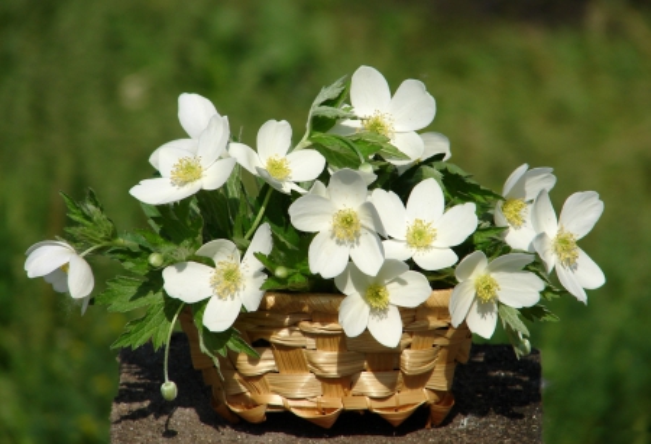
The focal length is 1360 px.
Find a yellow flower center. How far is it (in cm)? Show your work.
Position in the image: (566, 248)
Edge pixels: (560, 227), (570, 266)
Size in pixels = √((570 − 560)² + (266 − 227)²) = 40 px
Actual size ≈ 2.0 cm
Distance from the camera = focal length × actual size ÷ size in pixels = 1360 × 2.0 ÷ 40 = 68.0 cm
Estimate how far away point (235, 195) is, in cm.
70.1
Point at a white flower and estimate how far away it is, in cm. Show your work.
Position in the image: (566, 240)
Edge pixels: (546, 191), (582, 301)
Size in pixels = √((582 − 546)² + (301 − 191)²) = 116 px
Actual size ≈ 5.9 cm
Distance from the camera = focal length × actual size ÷ size in pixels = 1360 × 5.9 ÷ 116 = 69.2 cm
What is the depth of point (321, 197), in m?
0.653
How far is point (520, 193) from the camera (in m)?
0.708
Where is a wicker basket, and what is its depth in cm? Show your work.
Position in the image: (334, 362)
Edge pixels: (196, 365), (467, 356)
Size in pixels = √((467 − 196)² + (365 − 356)²) = 271 px
Actual size ≈ 13.9 cm
Distance from the camera = focal length × actual size ÷ size in pixels = 1360 × 13.9 ÷ 271 = 69.8 cm
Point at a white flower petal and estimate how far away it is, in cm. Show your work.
Position in the image: (162, 191)
Edge pixels: (129, 193), (200, 188)
Size in pixels = √((200 − 129)² + (193 − 188)²) = 71 px
Actual size ≈ 3.5 cm
Distance from the camera = focal length × actual size ÷ size in pixels = 1360 × 3.5 ÷ 71 = 67.0 cm
